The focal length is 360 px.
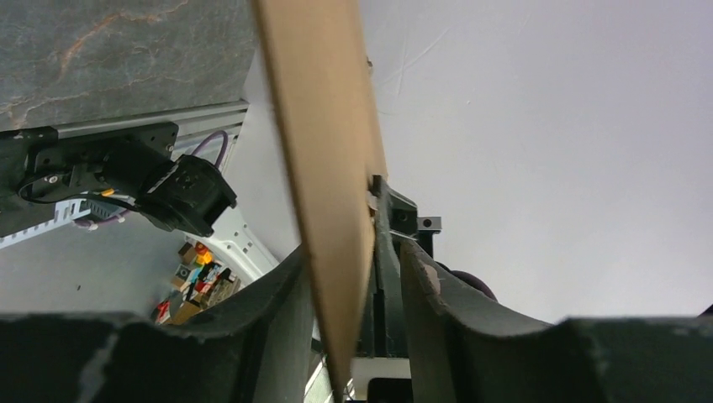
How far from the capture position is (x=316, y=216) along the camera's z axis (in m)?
0.079

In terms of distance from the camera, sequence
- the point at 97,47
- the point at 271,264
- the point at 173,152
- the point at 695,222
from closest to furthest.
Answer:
1. the point at 97,47
2. the point at 271,264
3. the point at 173,152
4. the point at 695,222

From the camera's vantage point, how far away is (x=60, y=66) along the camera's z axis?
0.325 meters

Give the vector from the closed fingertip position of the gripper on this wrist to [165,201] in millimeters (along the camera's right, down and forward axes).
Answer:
(-209, -20, 237)

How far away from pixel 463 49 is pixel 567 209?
0.338m

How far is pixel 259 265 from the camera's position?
19.62 inches

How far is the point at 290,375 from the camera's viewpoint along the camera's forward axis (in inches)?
3.44

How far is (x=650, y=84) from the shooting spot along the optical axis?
0.559 m

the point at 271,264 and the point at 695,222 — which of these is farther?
the point at 695,222

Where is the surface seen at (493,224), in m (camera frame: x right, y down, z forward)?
(0.248, 0.041, 0.690)

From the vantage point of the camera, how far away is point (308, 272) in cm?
7.5

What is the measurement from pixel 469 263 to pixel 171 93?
595 millimetres

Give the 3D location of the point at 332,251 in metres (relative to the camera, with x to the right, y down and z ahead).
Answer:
(-0.007, 0.012, 0.091)

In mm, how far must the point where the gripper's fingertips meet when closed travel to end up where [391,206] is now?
81

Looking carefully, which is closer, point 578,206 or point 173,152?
point 173,152

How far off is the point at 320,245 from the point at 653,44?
0.688m

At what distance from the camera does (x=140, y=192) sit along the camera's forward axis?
40.7 cm

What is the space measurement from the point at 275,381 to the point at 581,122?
670 millimetres

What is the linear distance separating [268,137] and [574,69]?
55.4 cm

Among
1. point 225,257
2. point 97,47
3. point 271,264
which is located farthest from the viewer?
point 271,264

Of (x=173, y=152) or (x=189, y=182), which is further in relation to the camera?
(x=173, y=152)

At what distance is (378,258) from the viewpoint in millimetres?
203

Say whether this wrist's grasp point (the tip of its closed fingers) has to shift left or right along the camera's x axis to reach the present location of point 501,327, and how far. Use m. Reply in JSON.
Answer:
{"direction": "right", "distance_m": 0.027}

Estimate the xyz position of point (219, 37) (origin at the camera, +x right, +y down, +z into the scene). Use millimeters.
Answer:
(-203, -235, 513)

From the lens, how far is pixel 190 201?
0.399 metres

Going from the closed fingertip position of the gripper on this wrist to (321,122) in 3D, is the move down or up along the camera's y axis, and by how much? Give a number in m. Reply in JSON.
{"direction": "up", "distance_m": 0.040}

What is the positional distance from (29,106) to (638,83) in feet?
2.533
